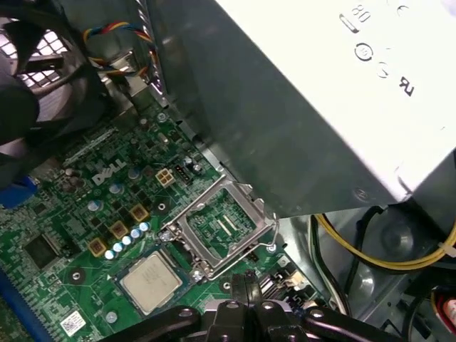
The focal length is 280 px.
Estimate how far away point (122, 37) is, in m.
0.174
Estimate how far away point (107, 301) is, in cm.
19.5
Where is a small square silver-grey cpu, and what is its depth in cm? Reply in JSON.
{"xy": [150, 281], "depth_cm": 19.5}
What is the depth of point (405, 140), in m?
0.084
